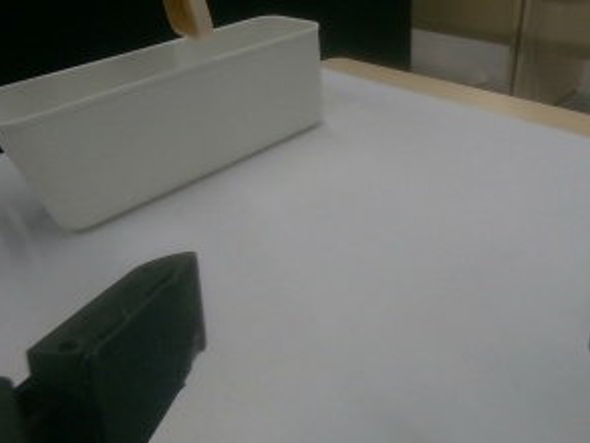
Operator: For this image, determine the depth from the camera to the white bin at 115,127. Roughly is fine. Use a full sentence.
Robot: The depth of the white bin at 115,127 is 0.32 m.
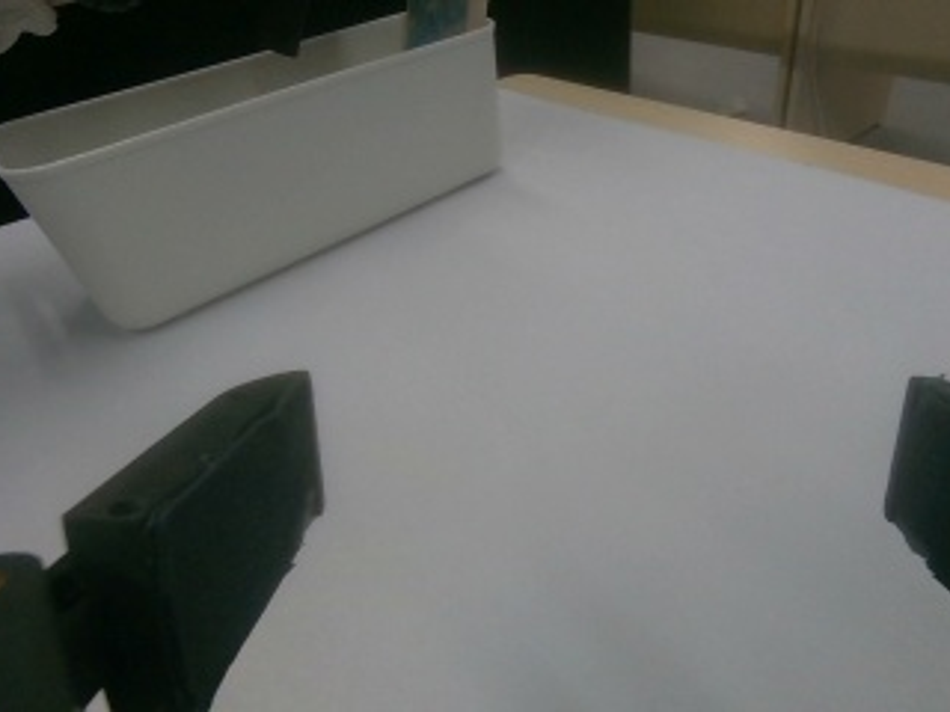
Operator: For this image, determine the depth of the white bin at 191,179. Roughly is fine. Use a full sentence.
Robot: The depth of the white bin at 191,179 is 0.32 m.
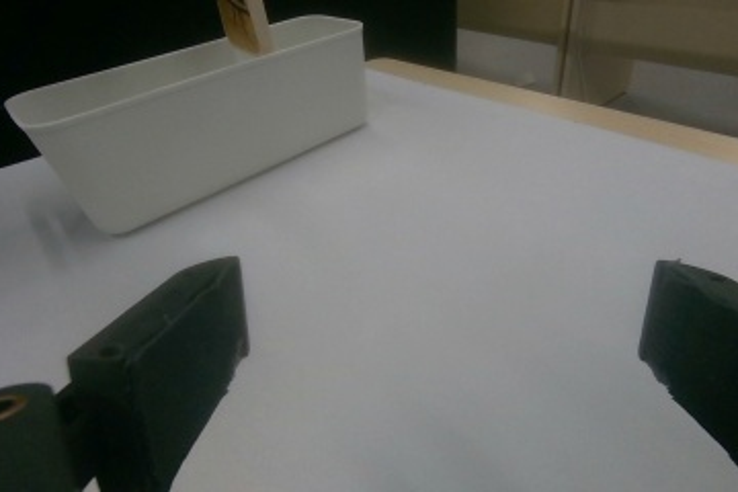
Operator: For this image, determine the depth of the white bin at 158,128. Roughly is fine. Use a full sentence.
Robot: The depth of the white bin at 158,128 is 0.32 m.
